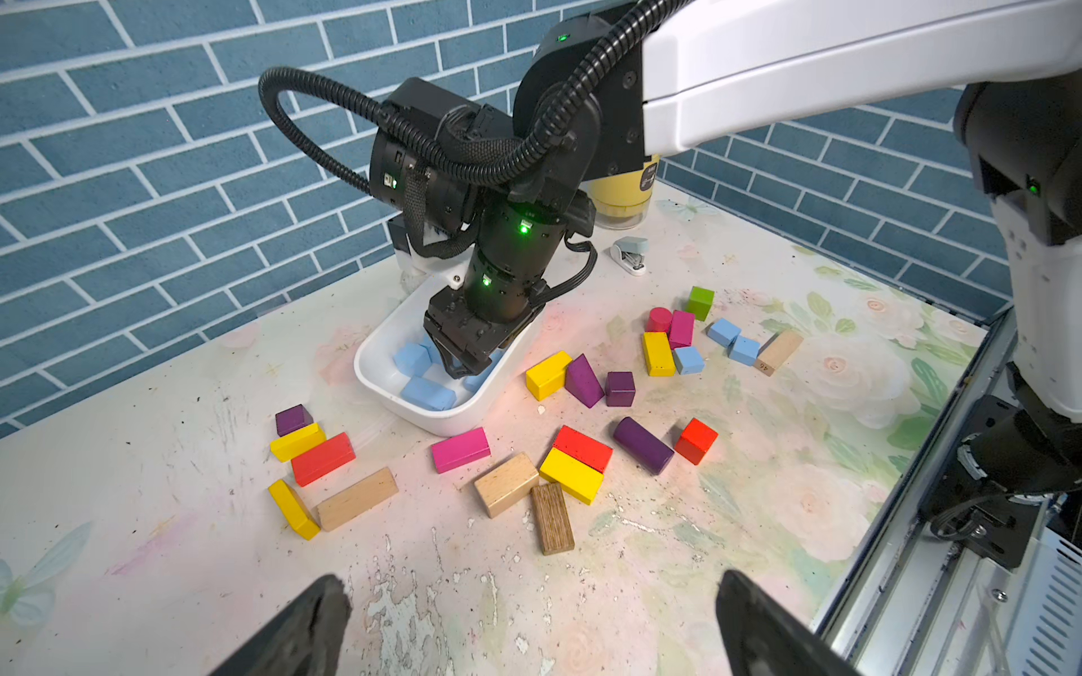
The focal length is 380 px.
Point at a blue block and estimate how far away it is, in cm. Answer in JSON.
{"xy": [422, 392], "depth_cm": 45.3}
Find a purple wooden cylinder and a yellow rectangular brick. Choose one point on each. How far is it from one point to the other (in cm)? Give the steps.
Purple wooden cylinder: pixel (633, 437), depth ≈ 39.5 cm
Yellow rectangular brick: pixel (561, 470), depth ≈ 38.5 cm
Offset in the image plane ≈ 8.1 cm
Depth offset = 39.5 − 38.5 = 1.0 cm
Straight-line distance = √(offset in the image plane² + depth offset²) = √(8.1² + 1.0²) = 8.2 cm
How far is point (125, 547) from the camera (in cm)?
36.9
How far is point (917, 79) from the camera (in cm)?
15.3
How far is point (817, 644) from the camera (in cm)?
6.7
